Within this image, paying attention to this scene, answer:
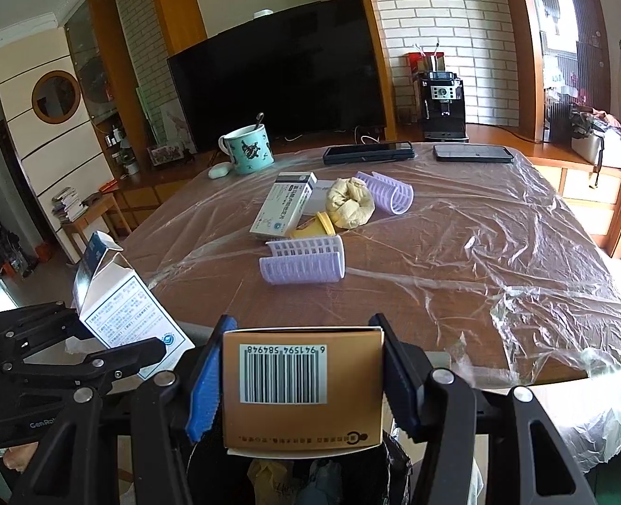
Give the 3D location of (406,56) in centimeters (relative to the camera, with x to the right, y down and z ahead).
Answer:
(57.5, -115.7, 136.2)

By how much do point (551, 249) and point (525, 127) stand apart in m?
1.607

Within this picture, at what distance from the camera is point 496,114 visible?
139.2 cm

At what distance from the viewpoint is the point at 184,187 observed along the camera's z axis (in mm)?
590

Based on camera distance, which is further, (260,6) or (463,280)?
(260,6)

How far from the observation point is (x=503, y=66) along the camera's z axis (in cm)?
117.3

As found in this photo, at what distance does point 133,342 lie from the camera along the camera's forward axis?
14.9 cm

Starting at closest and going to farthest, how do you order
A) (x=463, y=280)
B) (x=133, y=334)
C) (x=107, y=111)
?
(x=133, y=334), (x=463, y=280), (x=107, y=111)

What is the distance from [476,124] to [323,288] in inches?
69.48

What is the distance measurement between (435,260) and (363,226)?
96 mm

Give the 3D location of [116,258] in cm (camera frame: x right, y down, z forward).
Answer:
(-11.0, 0.3, 13.9)

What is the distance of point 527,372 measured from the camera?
0.151 m

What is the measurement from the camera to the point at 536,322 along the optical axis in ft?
0.570

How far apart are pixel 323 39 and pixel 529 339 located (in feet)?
4.868

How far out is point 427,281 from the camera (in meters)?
0.237

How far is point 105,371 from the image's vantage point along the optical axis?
11.8 centimetres

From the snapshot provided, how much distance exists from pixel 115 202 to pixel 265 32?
193.7 centimetres

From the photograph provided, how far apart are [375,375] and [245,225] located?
12.60 inches

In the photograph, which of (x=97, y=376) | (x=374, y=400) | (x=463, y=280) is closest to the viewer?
(x=374, y=400)

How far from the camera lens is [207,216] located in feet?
1.432

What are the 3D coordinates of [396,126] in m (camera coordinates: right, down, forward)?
(0.463, -0.678, 1.408)
